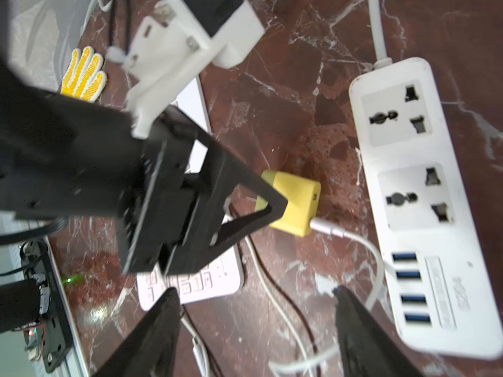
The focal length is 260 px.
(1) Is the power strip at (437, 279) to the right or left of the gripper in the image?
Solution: right
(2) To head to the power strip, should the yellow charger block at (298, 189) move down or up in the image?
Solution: down
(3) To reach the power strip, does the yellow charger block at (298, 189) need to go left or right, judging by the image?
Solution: right
